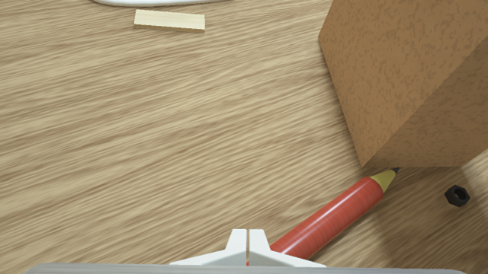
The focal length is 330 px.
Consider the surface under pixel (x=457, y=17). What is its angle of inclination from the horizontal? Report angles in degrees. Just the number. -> 90
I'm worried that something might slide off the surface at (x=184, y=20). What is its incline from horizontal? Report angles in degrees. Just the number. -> 0
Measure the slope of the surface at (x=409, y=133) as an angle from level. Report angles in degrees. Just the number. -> 90
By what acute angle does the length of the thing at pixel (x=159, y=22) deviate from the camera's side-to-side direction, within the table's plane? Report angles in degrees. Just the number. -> 5
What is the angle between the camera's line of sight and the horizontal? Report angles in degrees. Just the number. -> 55
